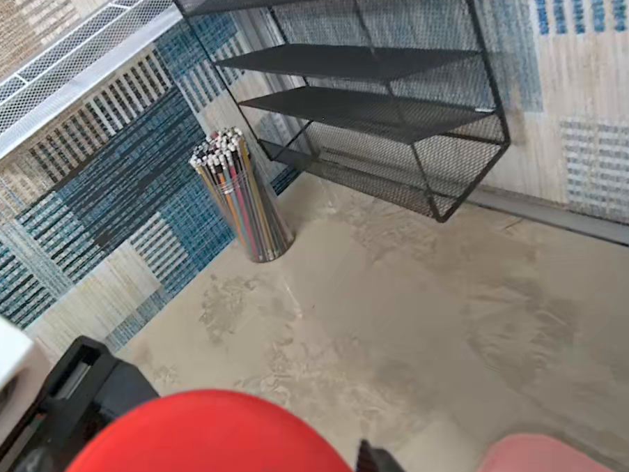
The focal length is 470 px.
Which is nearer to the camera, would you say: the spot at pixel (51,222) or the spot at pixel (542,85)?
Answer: The spot at pixel (542,85).
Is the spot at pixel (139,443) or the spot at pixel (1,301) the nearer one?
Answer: The spot at pixel (139,443).
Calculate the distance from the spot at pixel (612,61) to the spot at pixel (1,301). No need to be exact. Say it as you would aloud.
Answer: Seven hundred ninety-four millimetres.
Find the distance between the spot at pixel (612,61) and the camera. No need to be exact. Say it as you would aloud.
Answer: Four hundred eighty-six millimetres.
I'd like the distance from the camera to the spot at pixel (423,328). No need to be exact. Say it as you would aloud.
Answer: Five hundred fifty-seven millimetres.
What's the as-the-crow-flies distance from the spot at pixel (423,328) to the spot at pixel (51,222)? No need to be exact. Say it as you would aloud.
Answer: Five hundred thirty-nine millimetres.
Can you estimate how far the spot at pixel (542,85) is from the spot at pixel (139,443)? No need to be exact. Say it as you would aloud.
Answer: Five hundred sixty-two millimetres.
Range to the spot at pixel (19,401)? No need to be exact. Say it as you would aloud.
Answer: One hundred eighteen millimetres.
